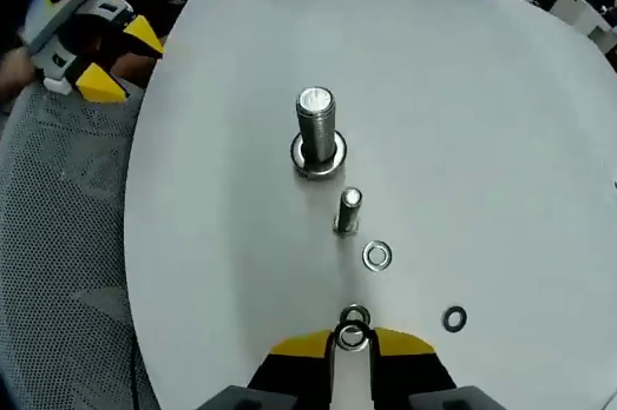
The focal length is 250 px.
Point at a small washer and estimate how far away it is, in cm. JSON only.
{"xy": [375, 246], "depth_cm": 16.2}
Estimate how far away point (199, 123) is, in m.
0.179
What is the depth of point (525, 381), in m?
0.141
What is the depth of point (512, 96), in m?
0.202
